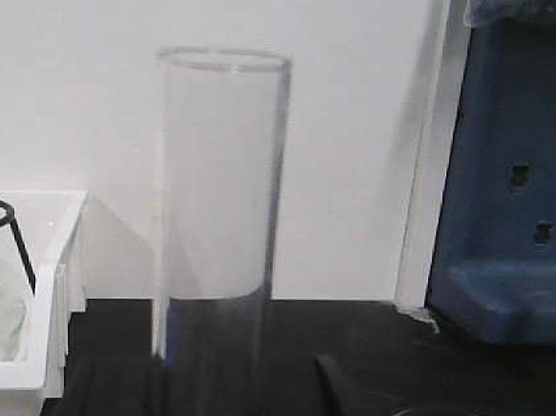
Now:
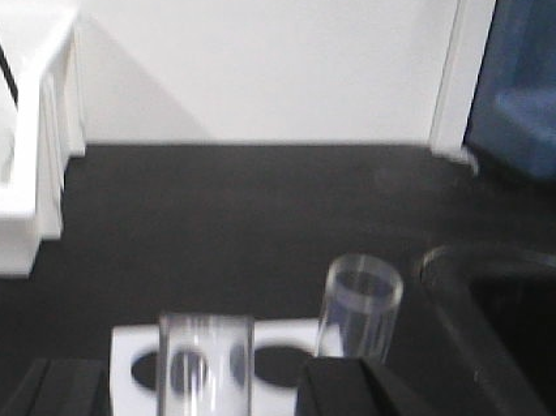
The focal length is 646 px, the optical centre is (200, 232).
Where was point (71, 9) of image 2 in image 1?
[78, 190]
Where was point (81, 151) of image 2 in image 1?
[82, 309]
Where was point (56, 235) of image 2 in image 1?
[58, 394]
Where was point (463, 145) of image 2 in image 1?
[425, 305]
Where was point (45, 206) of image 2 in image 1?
[50, 372]
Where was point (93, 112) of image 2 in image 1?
[94, 273]
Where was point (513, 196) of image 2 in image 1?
[470, 358]
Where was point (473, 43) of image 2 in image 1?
[426, 220]
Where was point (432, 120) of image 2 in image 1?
[396, 282]
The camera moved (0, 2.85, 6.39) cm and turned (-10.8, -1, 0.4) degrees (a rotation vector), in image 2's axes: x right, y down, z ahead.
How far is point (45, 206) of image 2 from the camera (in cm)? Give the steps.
Same point in image 1: (50, 372)
Lens distortion: small
Corrected for the turn = (50, 372) rotated by (10.8, 1, -0.4) degrees = (66, 249)
Shift in y = 249 - 206 = 43 px
Pixels from centre = 249 - 232 = 17 px
Depth = (focal length · move down - pixels from centre · move ahead) / shift = (646 · 2.85 - 17 · 6.39) / 43 = (1841.1 - 108.63) / 43 = 1732.47 / 43 = 40.3 cm
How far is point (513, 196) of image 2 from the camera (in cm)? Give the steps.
Same point in image 1: (470, 358)
Lens distortion: small
Corrected for the turn = (470, 358) rotated by (10.8, 1, -0.4) degrees = (479, 233)
Shift in y = 233 - 196 = 37 px
Pixels from centre = 233 - 232 = 1 px
Depth = (focal length · move down - pixels from centre · move ahead) / shift = (646 · 2.85 - 1 · 6.39) / 37 = (1841.1 - 6.39) / 37 = 1834.71 / 37 = 49.6 cm
